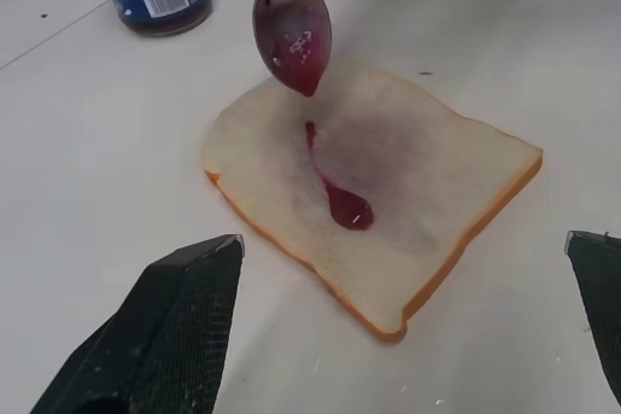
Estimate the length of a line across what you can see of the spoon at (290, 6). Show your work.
True size: about 2.6 cm
Edges: (253, 6), (326, 6)
Size in pixels = 326 - 253 = 73 px
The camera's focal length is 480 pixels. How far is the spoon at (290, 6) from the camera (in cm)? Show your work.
Distance from the camera = focal length * true size / size in pixels = 480 * 2.6 / 73 = 17.1 cm
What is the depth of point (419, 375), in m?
0.168
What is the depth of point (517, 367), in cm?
16.8
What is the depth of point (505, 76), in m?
0.258
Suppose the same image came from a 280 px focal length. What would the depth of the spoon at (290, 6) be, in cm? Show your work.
Distance from the camera = focal length * true size / size in pixels = 280 * 2.6 / 73 = 10.0 cm
